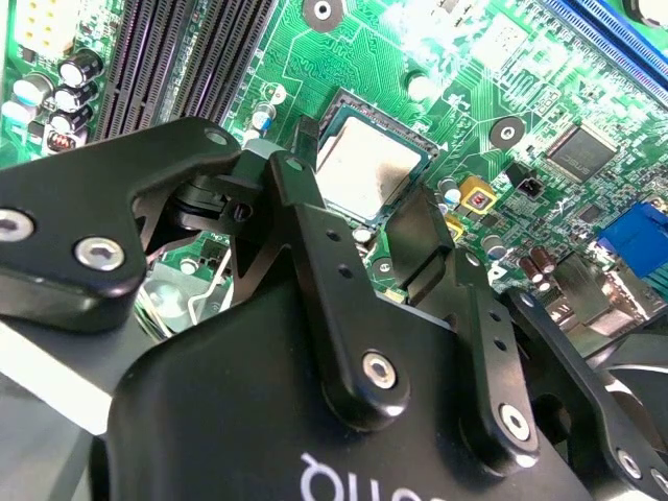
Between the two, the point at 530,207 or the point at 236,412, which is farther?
the point at 530,207

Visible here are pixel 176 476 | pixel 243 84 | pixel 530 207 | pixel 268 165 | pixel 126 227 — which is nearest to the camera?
pixel 176 476

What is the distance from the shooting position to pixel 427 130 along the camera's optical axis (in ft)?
0.475

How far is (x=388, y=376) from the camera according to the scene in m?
0.067

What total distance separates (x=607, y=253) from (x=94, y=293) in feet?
0.632

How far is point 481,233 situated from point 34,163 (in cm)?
15.5

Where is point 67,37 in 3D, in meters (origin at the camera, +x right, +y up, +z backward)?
(-0.078, 0.062, -0.120)

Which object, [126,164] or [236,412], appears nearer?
[236,412]

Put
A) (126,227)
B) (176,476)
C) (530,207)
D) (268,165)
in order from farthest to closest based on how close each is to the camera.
(530,207) > (268,165) > (126,227) > (176,476)

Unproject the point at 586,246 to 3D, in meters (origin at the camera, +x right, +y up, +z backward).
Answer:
(0.110, 0.001, -0.178)

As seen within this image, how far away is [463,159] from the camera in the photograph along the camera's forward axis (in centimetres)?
15.2

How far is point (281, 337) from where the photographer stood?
0.071 metres

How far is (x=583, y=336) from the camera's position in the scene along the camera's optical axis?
16.3cm

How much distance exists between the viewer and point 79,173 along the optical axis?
74 mm

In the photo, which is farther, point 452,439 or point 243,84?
point 243,84

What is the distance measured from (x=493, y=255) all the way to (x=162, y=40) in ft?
0.471

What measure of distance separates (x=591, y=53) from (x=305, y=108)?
92 millimetres

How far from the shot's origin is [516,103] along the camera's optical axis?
13.8 centimetres

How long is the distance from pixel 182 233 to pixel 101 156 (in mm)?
33

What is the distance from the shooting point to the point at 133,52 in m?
0.123

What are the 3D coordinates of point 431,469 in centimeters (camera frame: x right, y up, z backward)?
(1.6, -3.5, -6.5)

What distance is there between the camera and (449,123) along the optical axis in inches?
5.63

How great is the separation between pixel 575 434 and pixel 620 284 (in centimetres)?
10.5
